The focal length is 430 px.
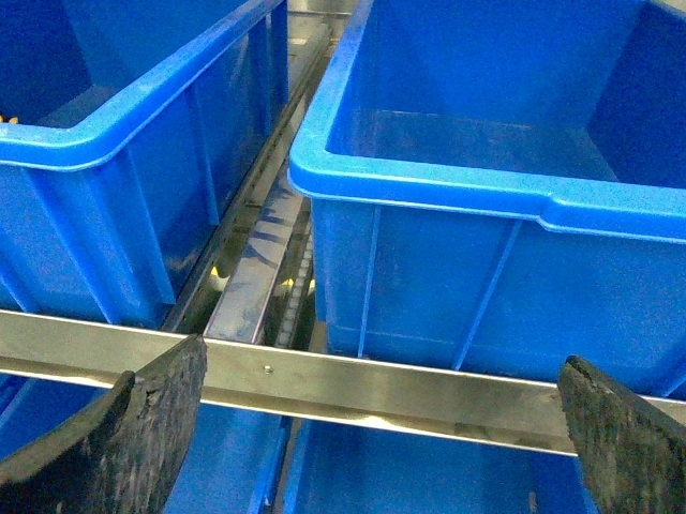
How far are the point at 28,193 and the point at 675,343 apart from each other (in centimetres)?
36.7

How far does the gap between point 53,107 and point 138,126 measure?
1.538ft

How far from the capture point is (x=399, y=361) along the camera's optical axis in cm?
29.9

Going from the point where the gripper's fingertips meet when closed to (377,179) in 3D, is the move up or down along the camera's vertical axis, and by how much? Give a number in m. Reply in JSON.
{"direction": "up", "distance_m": 0.057}

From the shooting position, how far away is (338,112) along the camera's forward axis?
0.783 ft

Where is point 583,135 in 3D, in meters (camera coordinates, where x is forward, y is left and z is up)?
(0.584, -0.334, 0.175)

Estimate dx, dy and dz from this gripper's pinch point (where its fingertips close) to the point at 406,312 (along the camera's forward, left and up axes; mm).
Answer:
(158, -31, -9)

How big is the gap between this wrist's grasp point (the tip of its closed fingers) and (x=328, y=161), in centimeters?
11.2

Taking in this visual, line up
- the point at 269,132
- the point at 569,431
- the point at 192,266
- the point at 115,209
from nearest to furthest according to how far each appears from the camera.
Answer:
the point at 569,431 < the point at 115,209 < the point at 192,266 < the point at 269,132

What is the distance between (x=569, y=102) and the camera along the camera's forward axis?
57.6cm

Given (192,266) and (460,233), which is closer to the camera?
(460,233)

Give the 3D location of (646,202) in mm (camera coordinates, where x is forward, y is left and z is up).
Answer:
(170, -123, 24)

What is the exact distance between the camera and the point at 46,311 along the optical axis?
1.050ft

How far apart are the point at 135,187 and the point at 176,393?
21.0 cm

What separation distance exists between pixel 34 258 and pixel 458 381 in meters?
0.280

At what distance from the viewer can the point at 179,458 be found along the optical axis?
0.083m

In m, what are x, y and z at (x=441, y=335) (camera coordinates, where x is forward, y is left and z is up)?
(0.272, -0.064, -0.046)

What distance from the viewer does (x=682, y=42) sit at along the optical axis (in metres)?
0.417

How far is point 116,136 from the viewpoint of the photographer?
0.218 meters

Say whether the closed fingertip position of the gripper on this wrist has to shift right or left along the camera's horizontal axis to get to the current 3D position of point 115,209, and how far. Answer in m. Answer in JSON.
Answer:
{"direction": "left", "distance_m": 0.140}

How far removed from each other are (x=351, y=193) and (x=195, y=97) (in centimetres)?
18.4

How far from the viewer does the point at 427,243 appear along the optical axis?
21.3 cm

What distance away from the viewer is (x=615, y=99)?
1.716 ft

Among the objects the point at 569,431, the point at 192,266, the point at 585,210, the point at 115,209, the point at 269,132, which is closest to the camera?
the point at 569,431

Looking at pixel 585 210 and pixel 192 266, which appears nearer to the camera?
pixel 585 210

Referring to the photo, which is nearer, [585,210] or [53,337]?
[585,210]

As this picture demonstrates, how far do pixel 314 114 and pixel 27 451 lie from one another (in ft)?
0.666
